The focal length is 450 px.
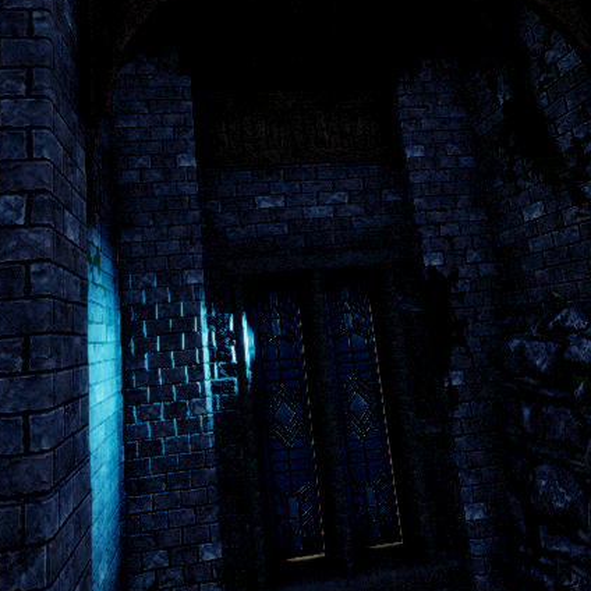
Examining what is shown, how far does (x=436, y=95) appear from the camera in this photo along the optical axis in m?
6.18

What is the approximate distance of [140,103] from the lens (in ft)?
17.5

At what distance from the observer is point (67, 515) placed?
93.3 inches

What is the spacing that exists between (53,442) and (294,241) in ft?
13.5

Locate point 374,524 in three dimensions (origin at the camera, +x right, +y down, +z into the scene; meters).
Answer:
(0.95, 2.83, 6.07)

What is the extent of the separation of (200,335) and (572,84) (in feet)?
15.9

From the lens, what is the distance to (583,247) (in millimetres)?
4881

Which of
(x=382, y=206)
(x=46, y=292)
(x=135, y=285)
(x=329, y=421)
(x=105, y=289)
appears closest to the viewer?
(x=46, y=292)

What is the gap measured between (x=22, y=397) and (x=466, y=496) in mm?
5184

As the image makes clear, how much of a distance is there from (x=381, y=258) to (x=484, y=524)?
3.29 meters

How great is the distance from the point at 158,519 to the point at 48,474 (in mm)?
3248

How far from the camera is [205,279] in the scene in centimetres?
560

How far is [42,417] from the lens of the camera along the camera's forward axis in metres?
2.14

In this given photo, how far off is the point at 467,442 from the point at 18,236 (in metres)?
5.37

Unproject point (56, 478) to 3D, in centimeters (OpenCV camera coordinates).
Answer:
(-120, 90, 224)

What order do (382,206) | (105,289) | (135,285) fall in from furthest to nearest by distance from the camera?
(382,206), (135,285), (105,289)

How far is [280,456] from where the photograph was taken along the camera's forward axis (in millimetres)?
5918

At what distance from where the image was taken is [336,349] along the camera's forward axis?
619 centimetres

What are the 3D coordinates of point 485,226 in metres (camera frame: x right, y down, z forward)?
(2.50, -0.96, 6.10)

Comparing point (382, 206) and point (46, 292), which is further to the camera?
point (382, 206)

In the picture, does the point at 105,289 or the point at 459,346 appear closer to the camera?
the point at 105,289

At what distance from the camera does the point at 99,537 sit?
4.16 metres

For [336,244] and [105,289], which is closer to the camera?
[105,289]
